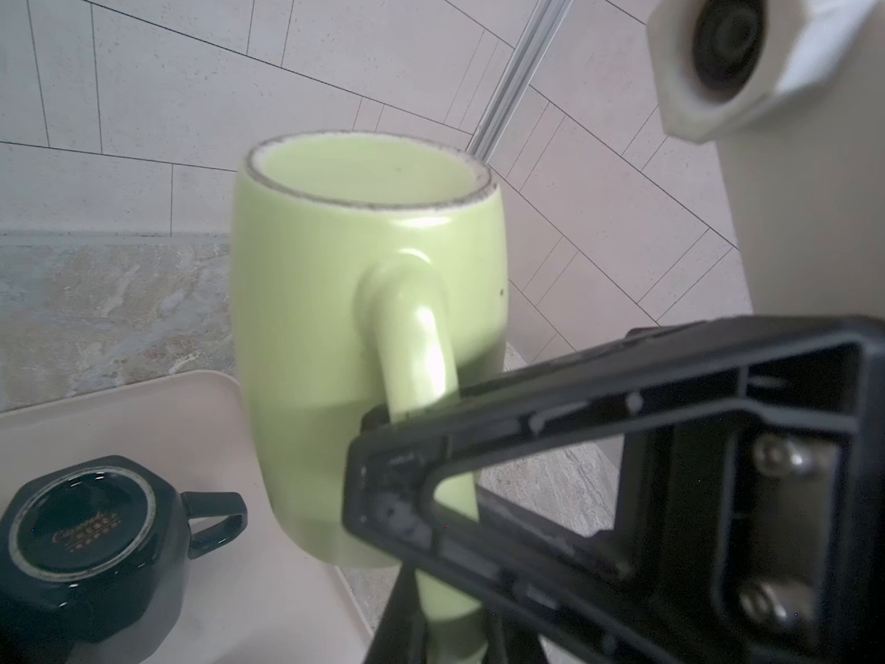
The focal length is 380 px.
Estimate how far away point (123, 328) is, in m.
0.345
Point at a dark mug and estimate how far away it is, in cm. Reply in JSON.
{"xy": [94, 544], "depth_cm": 15.9}
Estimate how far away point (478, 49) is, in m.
0.552
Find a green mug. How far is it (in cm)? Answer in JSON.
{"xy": [367, 252], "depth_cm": 6.5}
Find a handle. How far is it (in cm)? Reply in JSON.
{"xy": [227, 508], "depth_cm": 23.3}
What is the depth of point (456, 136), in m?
0.639
